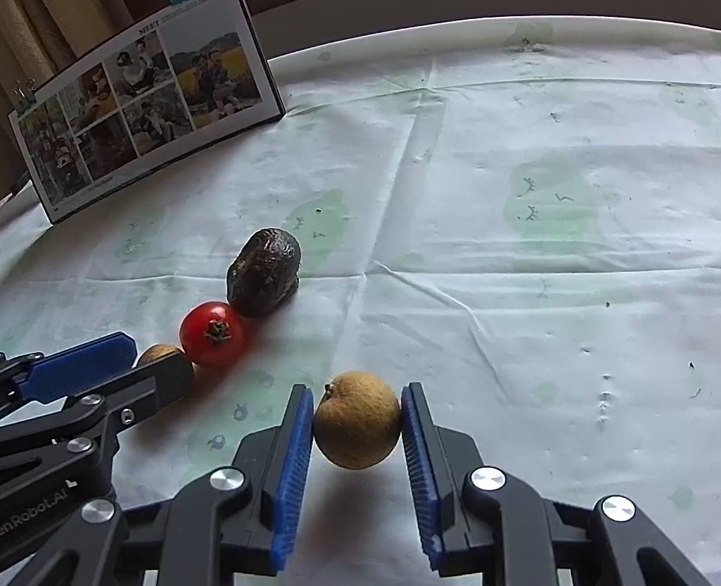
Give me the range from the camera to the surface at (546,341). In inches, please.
Roughly 5.6 in.
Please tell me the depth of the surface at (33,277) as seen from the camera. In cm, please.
Around 32.2 cm.
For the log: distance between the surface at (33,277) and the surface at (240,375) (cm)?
Straight line: 30.2 cm.
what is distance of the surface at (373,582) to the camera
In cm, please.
That's 10.6 cm.
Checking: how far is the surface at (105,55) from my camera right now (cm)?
Somewhere near 31.2 cm.
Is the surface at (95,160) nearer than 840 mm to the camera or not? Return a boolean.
true
